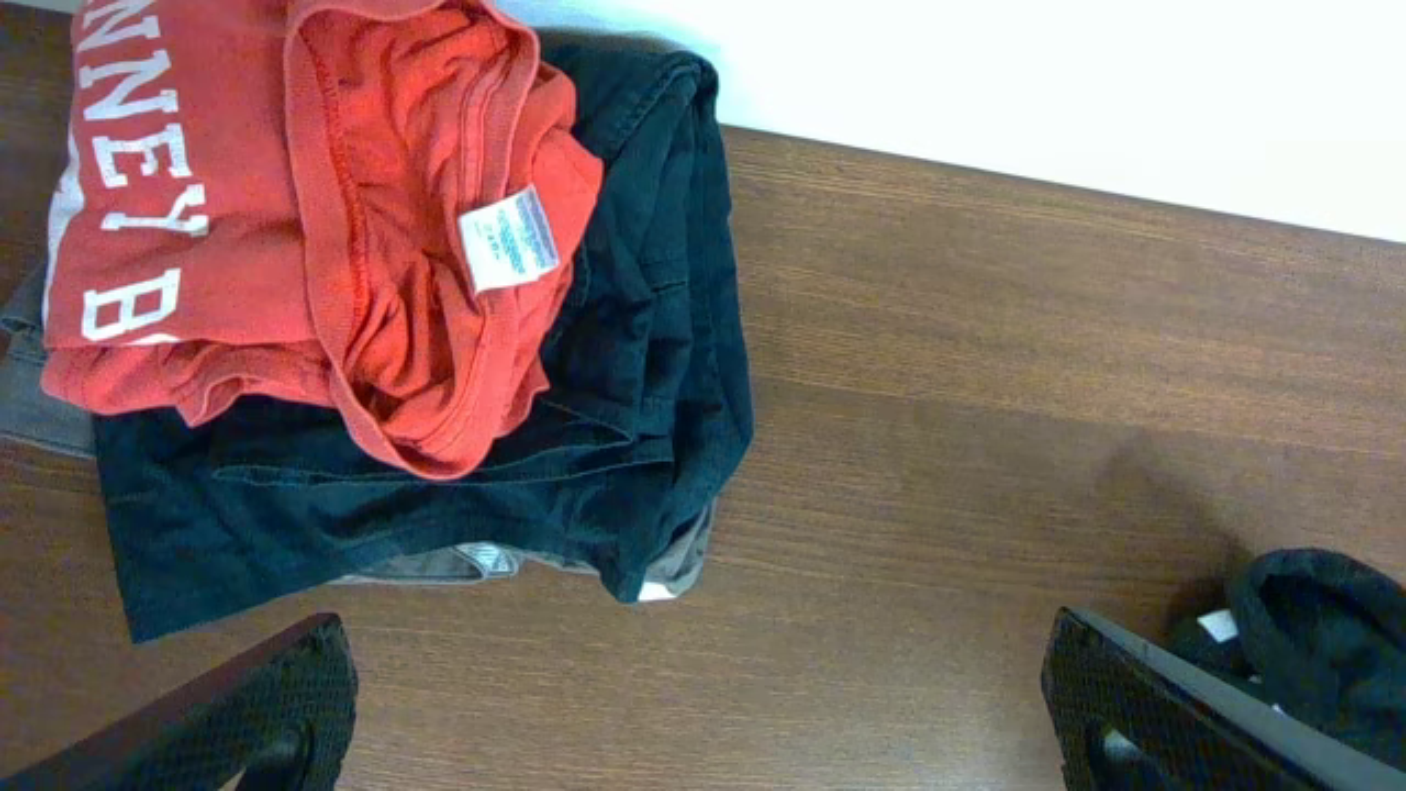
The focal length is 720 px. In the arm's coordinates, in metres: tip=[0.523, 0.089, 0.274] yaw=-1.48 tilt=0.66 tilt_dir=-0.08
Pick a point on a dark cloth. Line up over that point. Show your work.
Dark cloth: pixel (255, 508)
Spot straight below the gripper: (635, 574)
Offset right in the image ~ -0.161 m
Offset up in the image ~ 0.024 m
Image right, in the arm's axes = (cos(yaw), sin(yaw)) = (cos(-1.48), sin(-1.48)) = (0.091, -0.996)
Image up, in the arm's axes = (-sin(yaw), cos(yaw)) = (0.996, 0.091)
Move = offset right * image right + offset up * image up = -0.161 * (0.091, -0.996) + 0.024 * (0.996, 0.091) = (0.009, 0.163) m
New position = tip + move = (0.523, 0.089) + (0.009, 0.163) = (0.532, 0.252) m
Length of the move = sqrt(0.009**2 + 0.163**2) = 0.163 m
Lined up already (within 0.02 m)? 0.163 >= 0.02, so no
